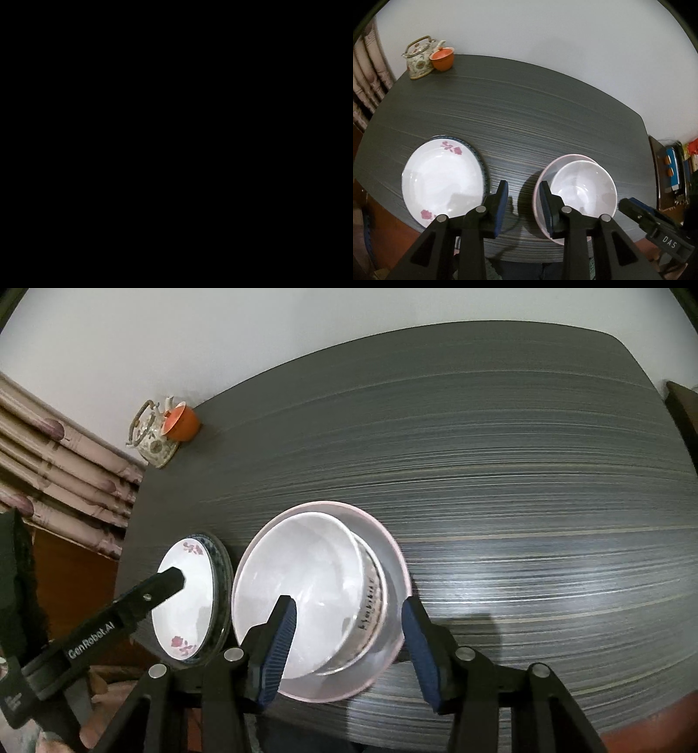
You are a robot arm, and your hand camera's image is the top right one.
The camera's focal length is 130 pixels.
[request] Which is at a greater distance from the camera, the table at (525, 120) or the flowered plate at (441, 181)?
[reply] the table
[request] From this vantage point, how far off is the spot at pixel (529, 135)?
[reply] about 13.5 in
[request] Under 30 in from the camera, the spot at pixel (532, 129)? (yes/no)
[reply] yes
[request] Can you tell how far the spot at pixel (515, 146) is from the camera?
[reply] about 12.9 in
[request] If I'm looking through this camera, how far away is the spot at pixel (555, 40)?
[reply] about 12.5 in
